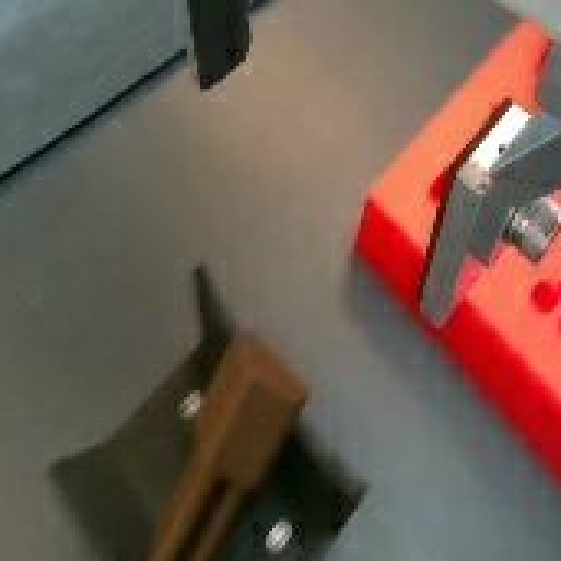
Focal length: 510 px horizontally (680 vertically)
(1) Assess if the spot at pixel 257,96 is at a larger distance from the camera than the spot at pixel 493,329.
a) Yes
b) No
Solution: a
(2) Please give distance of the spot at pixel 21,195 from the spot at pixel 73,313.
a) 13 cm
b) 8 cm
Solution: b
(3) Let me know whether the spot at pixel 182,198 is farther from the camera than 20 cm.
a) Yes
b) No
Solution: a
(4) In terms of distance to the camera, which is greater: the spot at pixel 21,195 or the spot at pixel 516,372?
a) the spot at pixel 516,372
b) the spot at pixel 21,195
Solution: b
(5) I'm checking: the spot at pixel 73,313 further than 20 cm from the camera?
a) Yes
b) No
Solution: a
(6) In this picture, how far from the camera is the spot at pixel 100,11?
a) 70 cm
b) 38 cm
Solution: b
(7) Determine the distance from the spot at pixel 257,96 to the spot at pixel 493,329.
a) 39 cm
b) 14 cm
c) 8 cm
d) 23 cm
Solution: d
